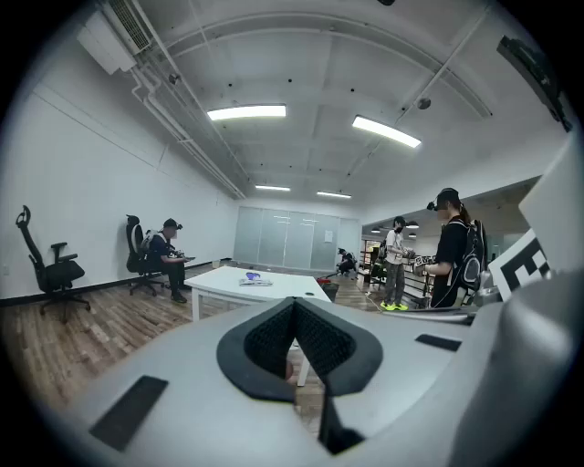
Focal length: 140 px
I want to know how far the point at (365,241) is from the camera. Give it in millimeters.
5459
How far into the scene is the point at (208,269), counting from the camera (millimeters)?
3327
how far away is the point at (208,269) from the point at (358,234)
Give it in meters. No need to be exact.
5.42
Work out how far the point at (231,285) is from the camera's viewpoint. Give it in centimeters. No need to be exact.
78
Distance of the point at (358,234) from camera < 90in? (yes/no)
No
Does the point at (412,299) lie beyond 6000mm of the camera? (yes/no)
No
